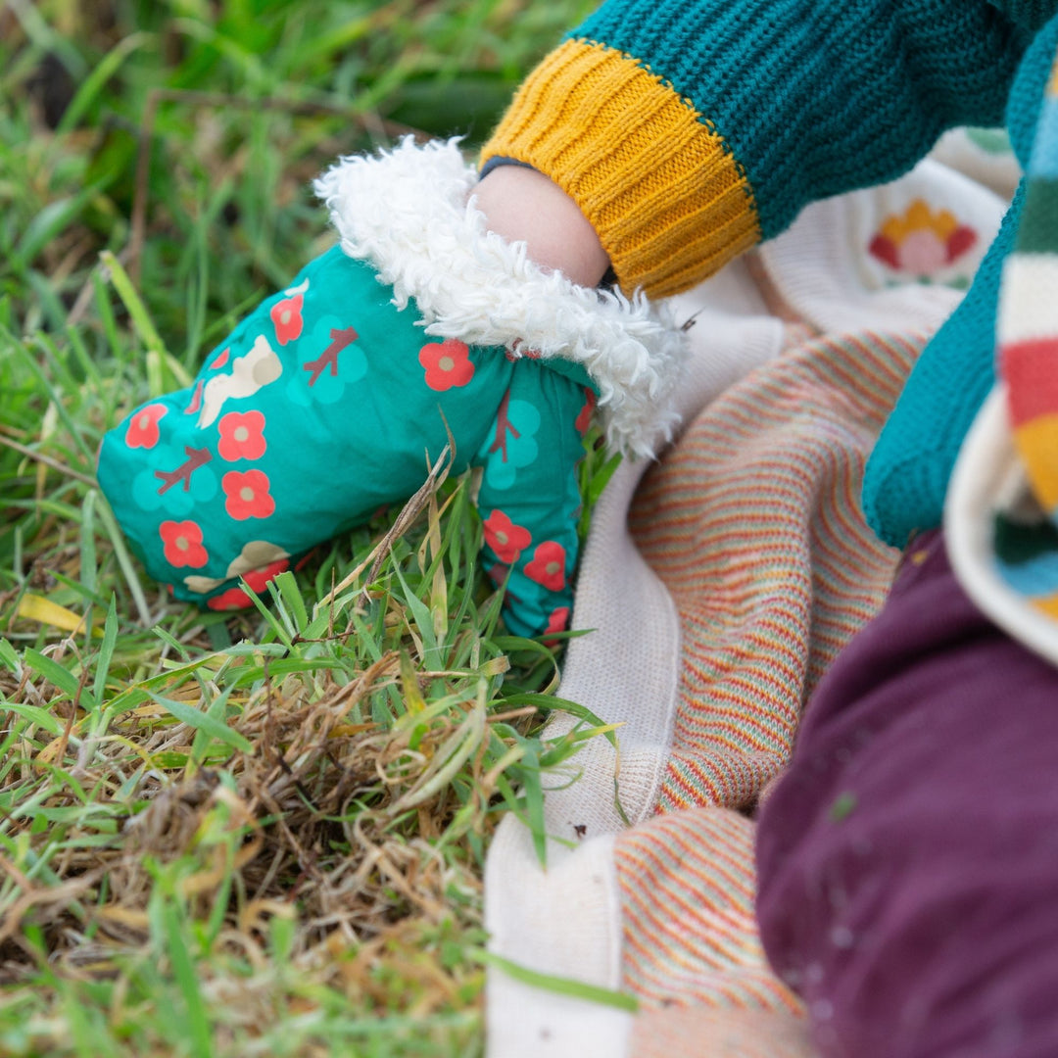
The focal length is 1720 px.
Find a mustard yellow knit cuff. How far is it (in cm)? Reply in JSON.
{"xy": [632, 166], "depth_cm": 40.9}
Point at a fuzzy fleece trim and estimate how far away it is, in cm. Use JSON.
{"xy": [502, 286], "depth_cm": 39.8}
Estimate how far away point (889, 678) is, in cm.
35.0
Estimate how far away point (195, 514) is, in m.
0.430
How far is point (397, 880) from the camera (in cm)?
36.5
